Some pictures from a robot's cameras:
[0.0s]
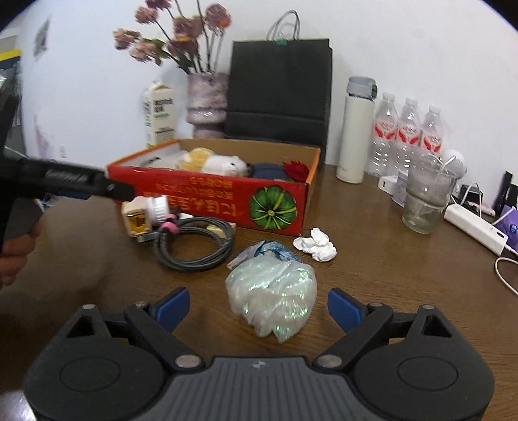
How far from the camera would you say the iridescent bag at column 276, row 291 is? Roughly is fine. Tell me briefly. Estimated at 154 mm.
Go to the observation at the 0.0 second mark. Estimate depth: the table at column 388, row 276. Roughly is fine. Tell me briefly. About 242 mm.
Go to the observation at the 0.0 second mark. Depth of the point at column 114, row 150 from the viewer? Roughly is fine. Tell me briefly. That's 945 mm.
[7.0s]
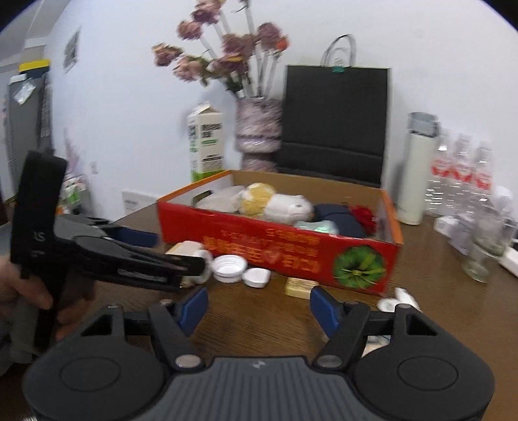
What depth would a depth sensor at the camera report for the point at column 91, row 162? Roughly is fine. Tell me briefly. The point at column 91, row 162 sits about 1287 mm away.
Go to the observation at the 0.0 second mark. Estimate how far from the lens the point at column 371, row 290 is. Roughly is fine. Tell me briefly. 224 mm.
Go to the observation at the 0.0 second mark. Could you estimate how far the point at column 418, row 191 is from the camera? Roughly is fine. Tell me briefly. Maybe 308 mm.
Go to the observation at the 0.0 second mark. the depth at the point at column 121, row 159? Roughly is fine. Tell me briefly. 364 mm, roughly.
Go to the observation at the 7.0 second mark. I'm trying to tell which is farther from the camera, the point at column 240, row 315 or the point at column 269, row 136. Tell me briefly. the point at column 269, row 136
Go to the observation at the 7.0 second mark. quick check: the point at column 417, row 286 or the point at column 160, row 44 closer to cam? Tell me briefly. That would be the point at column 417, row 286.
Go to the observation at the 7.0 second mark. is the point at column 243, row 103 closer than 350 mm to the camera no
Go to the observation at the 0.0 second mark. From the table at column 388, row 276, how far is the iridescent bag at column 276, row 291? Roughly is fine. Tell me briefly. Looks like 162 mm.
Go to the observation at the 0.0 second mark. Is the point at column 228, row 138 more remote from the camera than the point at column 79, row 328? yes
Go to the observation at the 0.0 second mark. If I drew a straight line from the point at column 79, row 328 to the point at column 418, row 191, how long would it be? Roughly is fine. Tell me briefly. ~405 mm
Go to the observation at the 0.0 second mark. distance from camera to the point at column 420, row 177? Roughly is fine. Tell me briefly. It's 299 mm away.
